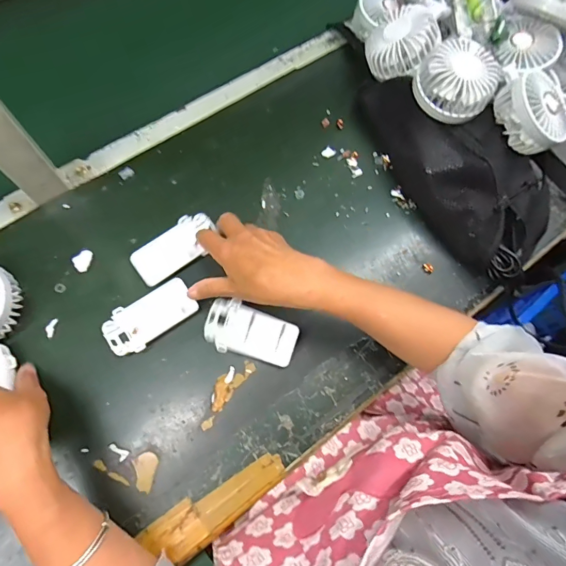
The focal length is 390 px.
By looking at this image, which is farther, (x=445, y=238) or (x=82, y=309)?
(x=445, y=238)

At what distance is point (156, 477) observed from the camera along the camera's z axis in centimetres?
37.2

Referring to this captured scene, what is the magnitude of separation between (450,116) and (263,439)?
40.8cm

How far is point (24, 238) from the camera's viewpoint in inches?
17.25

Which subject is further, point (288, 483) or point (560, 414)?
point (288, 483)

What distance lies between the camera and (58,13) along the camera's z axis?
0.92 m

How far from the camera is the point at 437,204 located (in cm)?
45.4

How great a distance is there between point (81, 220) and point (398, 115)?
392 mm

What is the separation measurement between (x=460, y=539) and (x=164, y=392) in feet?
0.94

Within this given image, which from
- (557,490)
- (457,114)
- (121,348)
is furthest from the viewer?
(457,114)

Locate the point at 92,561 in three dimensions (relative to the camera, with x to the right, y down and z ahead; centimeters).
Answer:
(-14.8, 21.6, 30.2)

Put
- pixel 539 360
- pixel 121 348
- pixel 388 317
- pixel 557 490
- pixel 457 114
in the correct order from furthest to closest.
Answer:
pixel 457 114, pixel 121 348, pixel 388 317, pixel 539 360, pixel 557 490

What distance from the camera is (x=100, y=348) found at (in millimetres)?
407

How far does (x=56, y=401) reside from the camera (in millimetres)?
393

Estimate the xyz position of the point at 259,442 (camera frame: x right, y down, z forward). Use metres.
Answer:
(-0.023, 0.160, 0.389)

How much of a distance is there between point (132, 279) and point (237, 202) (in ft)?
0.50

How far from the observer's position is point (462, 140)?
44.9 cm

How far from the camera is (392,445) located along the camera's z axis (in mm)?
322

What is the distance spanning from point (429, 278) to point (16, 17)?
1058mm

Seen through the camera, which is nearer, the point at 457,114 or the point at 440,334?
the point at 440,334

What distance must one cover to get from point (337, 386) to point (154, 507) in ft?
0.69

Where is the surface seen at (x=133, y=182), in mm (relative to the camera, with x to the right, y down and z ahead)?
(-180, -122, 470)

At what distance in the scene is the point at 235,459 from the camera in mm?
383
